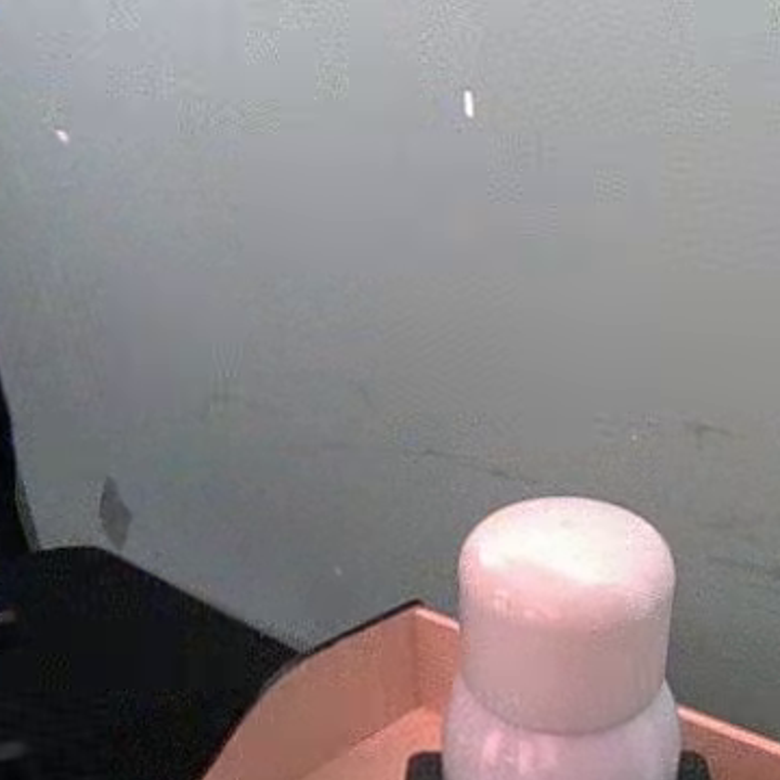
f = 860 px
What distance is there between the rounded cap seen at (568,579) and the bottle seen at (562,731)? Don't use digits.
one inch

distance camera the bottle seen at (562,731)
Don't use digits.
five inches

